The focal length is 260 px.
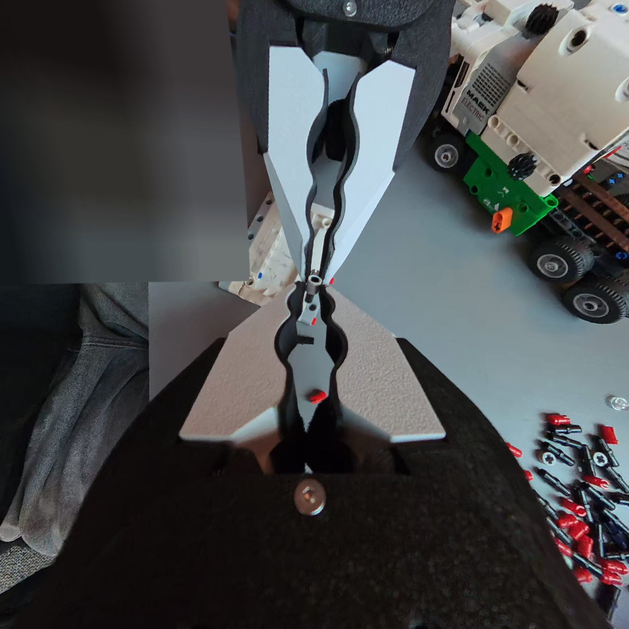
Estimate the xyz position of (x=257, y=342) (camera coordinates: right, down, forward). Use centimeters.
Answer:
(-2.0, 1.0, 9.3)

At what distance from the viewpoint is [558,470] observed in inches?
6.15

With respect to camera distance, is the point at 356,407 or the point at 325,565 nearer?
the point at 325,565

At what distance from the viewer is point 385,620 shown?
0.04 m

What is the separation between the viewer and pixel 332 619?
0.121 feet

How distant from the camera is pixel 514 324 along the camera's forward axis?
0.18 metres

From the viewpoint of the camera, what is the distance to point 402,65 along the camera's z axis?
11.6 centimetres

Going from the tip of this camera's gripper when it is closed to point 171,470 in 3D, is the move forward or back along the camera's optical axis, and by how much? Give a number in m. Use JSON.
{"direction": "back", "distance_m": 0.095}

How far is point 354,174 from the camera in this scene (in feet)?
0.41

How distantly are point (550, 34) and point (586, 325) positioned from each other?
6.51 inches

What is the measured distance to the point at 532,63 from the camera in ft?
0.42

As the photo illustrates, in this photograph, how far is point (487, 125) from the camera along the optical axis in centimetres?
15.9

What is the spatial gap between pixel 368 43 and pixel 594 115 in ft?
0.35

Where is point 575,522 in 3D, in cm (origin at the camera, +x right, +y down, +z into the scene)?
(14.3, 11.4, 14.5)

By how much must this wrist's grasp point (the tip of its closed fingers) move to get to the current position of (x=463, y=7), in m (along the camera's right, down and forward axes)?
(0.143, -0.279, 0.100)

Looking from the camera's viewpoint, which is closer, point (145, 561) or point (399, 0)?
point (145, 561)

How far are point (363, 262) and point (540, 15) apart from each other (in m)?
0.15

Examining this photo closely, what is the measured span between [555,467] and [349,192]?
19.8cm

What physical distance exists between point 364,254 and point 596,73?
0.435ft

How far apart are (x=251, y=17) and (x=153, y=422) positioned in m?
0.16

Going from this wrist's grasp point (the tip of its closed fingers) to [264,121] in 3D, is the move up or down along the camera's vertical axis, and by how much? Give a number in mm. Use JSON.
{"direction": "up", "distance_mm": 72}

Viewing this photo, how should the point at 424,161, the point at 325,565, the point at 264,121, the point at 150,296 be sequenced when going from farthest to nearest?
the point at 424,161 → the point at 150,296 → the point at 264,121 → the point at 325,565

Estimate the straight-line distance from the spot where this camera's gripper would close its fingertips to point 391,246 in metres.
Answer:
0.08

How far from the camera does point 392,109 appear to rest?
119 mm

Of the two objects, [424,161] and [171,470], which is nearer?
[171,470]

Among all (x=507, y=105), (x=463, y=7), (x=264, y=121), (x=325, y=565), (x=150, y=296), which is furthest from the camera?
(x=463, y=7)

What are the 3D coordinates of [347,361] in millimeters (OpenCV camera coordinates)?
(11, 15, 85)
